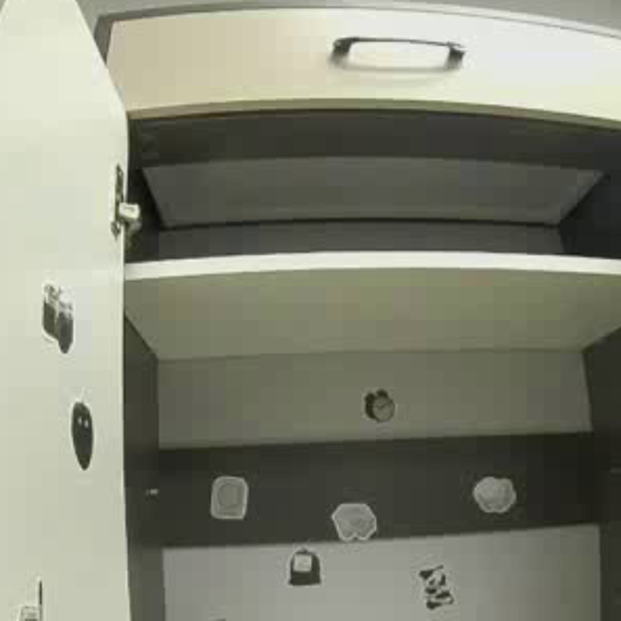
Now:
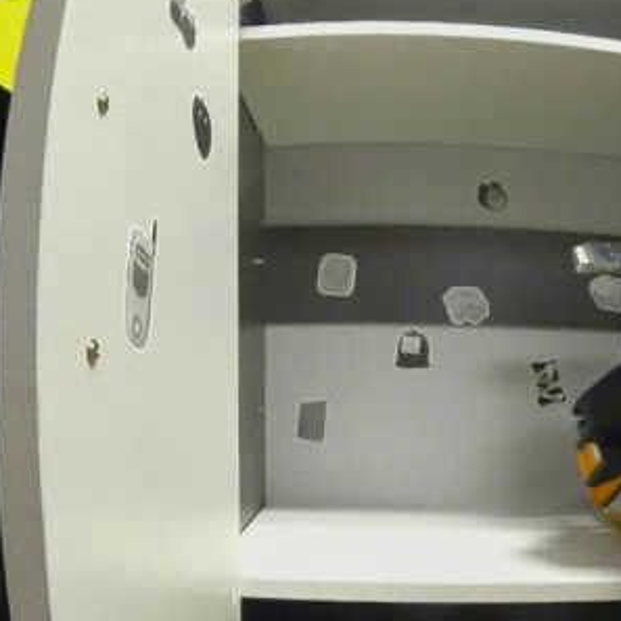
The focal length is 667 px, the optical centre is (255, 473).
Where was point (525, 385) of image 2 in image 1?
[414, 592]
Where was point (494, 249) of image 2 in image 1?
[380, 461]
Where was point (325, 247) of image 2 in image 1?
[217, 470]
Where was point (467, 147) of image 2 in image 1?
[354, 353]
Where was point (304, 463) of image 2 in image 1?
out of view
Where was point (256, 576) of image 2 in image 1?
out of view
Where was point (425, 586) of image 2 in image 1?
out of view
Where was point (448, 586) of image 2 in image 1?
out of view
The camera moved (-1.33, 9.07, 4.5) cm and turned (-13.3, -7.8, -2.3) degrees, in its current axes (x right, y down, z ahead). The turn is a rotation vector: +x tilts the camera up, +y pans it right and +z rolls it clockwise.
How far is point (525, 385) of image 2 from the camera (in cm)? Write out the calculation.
Match in image 1: (414, 592)
Lens distortion: too large to triangulate
Estimated depth: about 65.8 cm
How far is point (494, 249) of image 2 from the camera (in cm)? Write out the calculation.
Match in image 1: (380, 461)
Lens distortion: too large to triangulate
Estimated depth: about 64.0 cm
